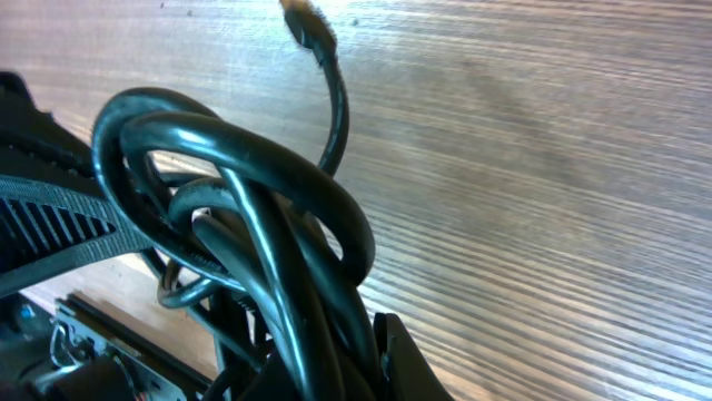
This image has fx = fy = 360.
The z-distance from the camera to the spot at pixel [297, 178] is 6.1 cm.
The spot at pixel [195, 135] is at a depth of 6.0 cm.
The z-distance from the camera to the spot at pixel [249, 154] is 5.8 cm.
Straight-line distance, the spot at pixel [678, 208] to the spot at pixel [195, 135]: 21.7 cm.
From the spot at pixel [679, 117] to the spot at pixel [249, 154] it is 20.3 cm.
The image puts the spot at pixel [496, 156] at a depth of 20.3 cm.
